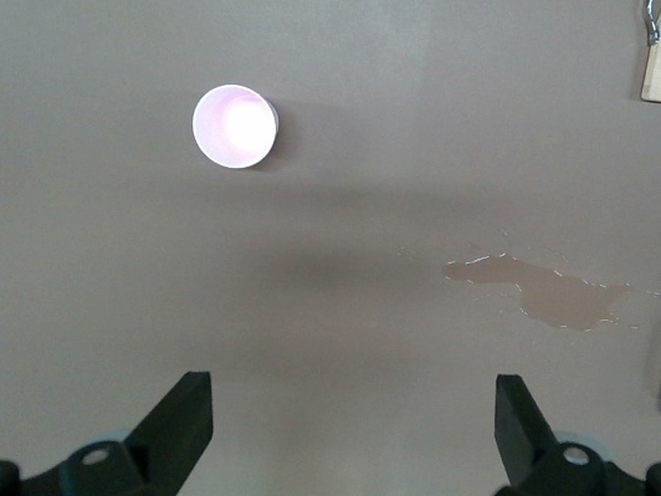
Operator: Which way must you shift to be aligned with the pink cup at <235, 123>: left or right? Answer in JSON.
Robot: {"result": "left"}
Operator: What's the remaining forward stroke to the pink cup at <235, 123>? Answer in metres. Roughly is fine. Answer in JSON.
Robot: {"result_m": 0.36}
